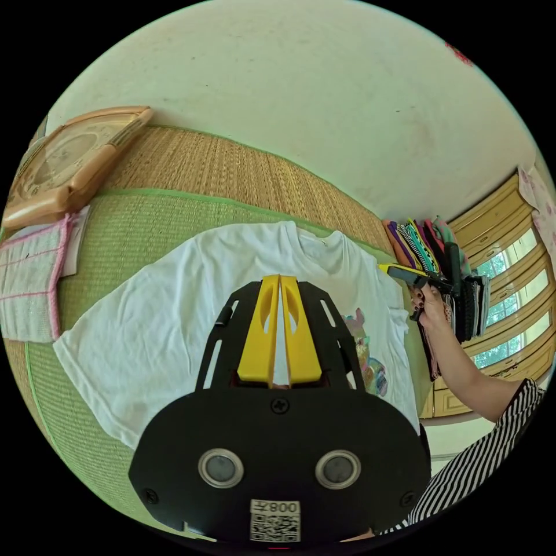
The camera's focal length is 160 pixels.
How far off is the spot at pixel 135,281 from whoever took this picture in cm? Format: JSON
=> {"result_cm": 15.3}
Estimate the true distance between the spot at pixel 263,346 and the spot at pixel 197,324. [cm] Format: JSON
=> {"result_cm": 14.3}
Camera distance of the spot at pixel 244,193 in cm? Format: JSON
=> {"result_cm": 30.7}
Can you tell if the spot at pixel 198,241 is closer to the camera than the spot at pixel 263,346? Format: JSON
=> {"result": false}
am i right that the spot at pixel 306,189 is further from camera than the spot at pixel 197,324
Format: JSON
=> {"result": true}
For the log: distance between the spot at pixel 306,189 and the spot at pixel 214,274 in cm? Format: JSON
=> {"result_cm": 40.5}
